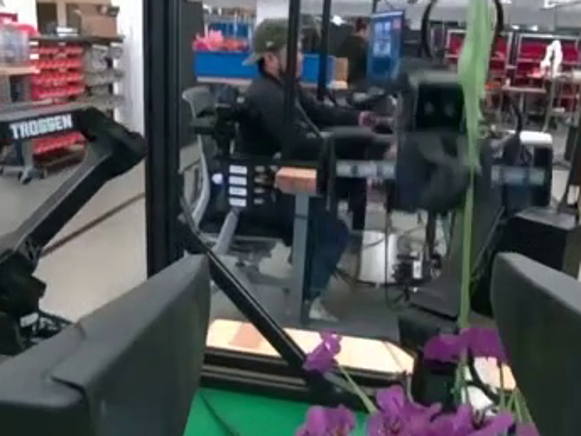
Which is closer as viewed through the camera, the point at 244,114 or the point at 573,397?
the point at 573,397

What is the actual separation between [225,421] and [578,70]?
195.50 inches

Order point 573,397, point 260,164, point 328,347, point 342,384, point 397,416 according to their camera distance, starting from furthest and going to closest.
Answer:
point 260,164
point 342,384
point 328,347
point 397,416
point 573,397

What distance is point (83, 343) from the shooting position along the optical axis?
0.070 metres

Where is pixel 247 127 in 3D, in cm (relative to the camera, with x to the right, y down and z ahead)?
(-17.5, -36.9, 222.0)

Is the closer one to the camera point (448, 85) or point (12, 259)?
point (448, 85)

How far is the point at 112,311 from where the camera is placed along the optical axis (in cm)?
8.0

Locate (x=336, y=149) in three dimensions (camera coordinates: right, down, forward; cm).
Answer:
(3.7, -5.6, 44.1)

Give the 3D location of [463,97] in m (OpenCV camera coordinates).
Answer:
(0.138, -0.096, 0.431)

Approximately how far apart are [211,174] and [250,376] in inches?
64.59

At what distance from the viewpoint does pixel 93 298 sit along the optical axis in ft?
9.528

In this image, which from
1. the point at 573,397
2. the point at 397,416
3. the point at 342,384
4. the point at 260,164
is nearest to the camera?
the point at 573,397

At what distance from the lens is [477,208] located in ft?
1.316

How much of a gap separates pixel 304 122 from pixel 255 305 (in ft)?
4.770

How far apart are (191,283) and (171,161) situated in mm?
612

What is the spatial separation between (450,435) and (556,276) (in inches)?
8.63

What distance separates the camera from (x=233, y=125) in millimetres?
2225

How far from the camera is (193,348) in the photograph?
0.096 meters

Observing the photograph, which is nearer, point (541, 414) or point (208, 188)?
point (541, 414)

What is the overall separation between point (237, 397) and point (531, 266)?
0.689 meters

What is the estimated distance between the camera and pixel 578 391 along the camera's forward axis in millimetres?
80

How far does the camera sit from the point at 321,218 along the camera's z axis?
225.7cm

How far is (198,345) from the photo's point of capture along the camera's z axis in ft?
0.324
